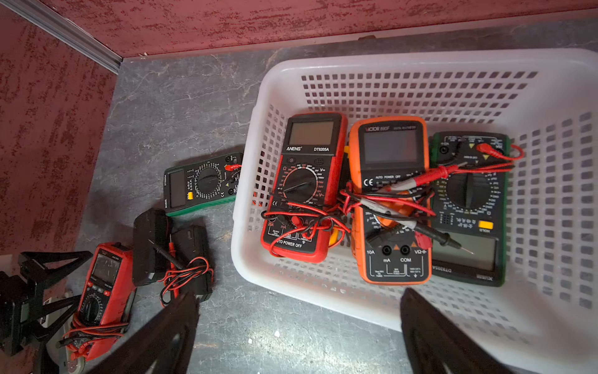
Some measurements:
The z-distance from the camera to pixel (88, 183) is 54.9 cm.
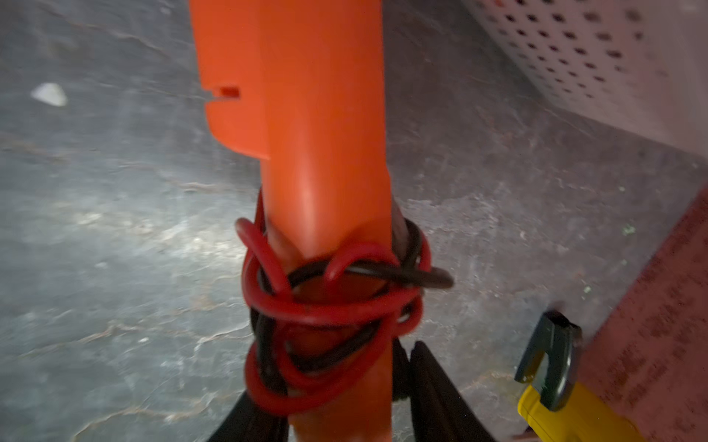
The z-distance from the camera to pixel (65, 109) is 10.7 cm.
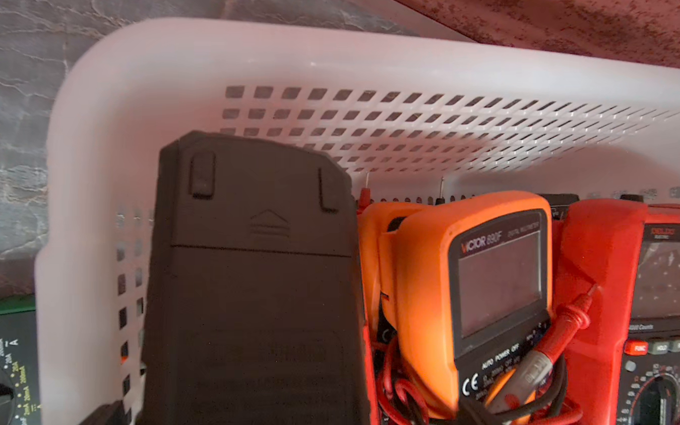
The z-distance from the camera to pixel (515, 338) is 16.5 cm.
